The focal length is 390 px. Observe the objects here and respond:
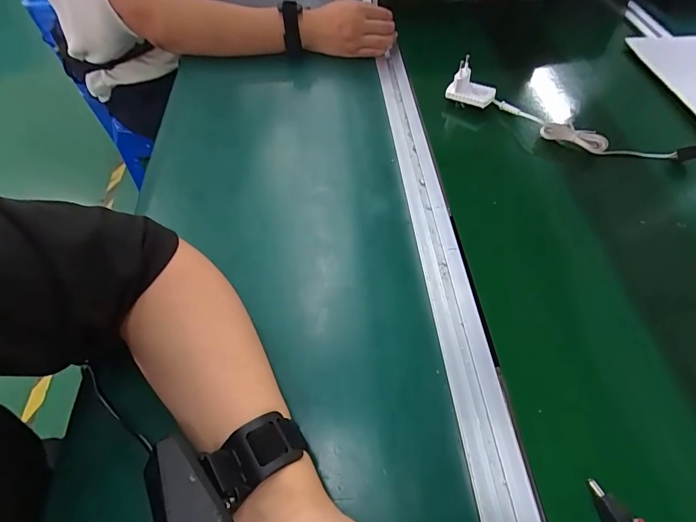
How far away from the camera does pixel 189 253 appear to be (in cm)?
31.6

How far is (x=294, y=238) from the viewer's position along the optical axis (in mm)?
419

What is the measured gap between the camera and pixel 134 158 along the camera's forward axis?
1.20m

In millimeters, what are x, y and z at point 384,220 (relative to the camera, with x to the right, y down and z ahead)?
(39, -42, 408)

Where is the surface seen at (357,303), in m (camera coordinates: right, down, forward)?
(0.010, 0.039, 0.354)

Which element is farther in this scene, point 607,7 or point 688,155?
point 607,7

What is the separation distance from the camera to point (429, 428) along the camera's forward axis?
0.30 m

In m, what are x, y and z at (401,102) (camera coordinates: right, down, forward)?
(0.077, -0.223, 0.557)

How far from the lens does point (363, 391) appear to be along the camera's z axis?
320mm

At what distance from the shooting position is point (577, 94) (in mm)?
582

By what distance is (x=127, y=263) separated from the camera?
0.27 m

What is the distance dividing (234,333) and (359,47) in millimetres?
512

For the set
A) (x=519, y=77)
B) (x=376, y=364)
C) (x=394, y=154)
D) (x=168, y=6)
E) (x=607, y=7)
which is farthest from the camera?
(x=519, y=77)

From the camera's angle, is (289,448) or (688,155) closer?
(289,448)

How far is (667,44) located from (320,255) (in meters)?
0.70

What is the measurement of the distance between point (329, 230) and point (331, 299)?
0.09 m

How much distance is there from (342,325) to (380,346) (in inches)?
1.54

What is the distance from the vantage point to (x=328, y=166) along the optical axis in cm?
46.7

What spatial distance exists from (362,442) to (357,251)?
0.567 ft

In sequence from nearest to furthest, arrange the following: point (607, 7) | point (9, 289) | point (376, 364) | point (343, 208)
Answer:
point (9, 289) < point (376, 364) < point (343, 208) < point (607, 7)

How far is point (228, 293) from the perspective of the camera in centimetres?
30.7

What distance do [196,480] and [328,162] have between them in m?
0.35

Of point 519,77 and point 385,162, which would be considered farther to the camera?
point 519,77
